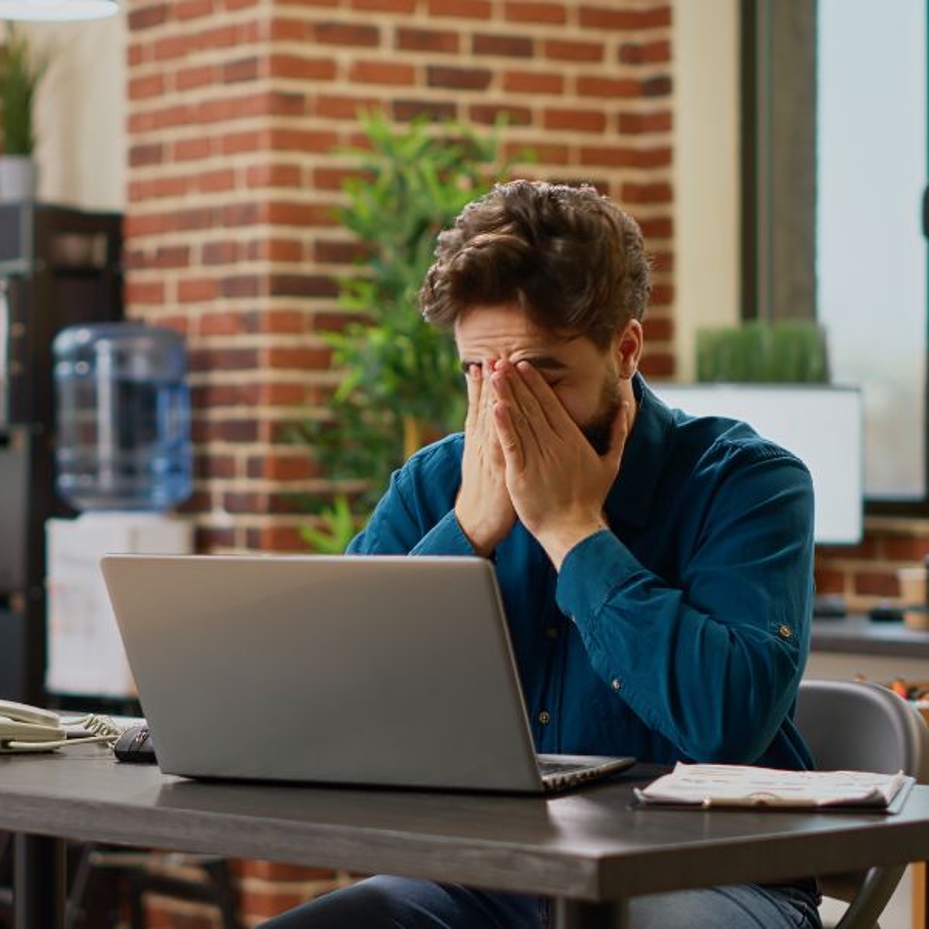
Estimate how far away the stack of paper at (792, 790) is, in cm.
294.9
